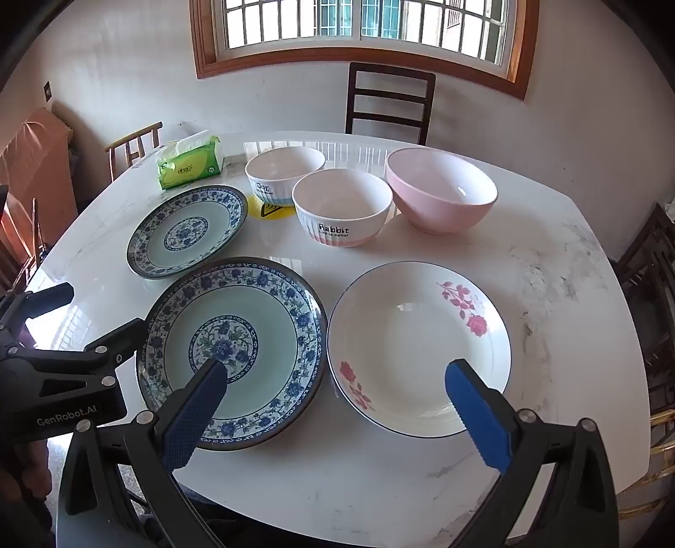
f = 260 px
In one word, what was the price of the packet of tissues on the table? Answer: Unknown
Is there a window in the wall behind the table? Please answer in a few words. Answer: Yes, there is one.
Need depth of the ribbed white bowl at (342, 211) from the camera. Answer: 34.6 centimetres
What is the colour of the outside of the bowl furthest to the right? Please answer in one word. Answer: Pink
